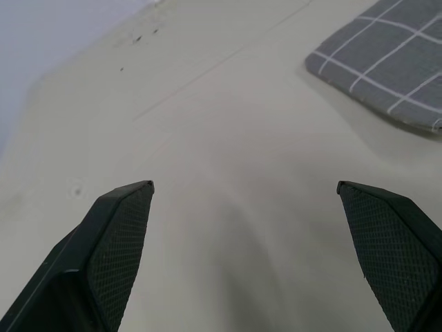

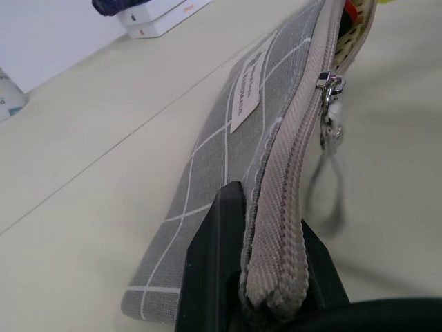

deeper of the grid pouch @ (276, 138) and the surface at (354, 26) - the surface at (354, 26)
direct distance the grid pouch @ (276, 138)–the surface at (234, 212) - 2.3 cm
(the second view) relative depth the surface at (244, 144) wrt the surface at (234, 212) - 5.0 cm
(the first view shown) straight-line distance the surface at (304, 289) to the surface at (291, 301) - 0.7 cm
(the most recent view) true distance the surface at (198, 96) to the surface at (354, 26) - 16.9 cm
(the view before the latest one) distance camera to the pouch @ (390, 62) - 17.0 cm
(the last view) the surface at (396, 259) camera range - 10.4 cm
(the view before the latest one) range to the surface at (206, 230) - 15.9 cm
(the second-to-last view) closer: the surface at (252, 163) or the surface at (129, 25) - the surface at (252, 163)
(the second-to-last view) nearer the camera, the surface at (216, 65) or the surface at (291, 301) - the surface at (291, 301)
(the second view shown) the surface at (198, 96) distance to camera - 27.2 cm
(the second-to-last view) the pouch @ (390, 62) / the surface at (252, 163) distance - 10.7 cm
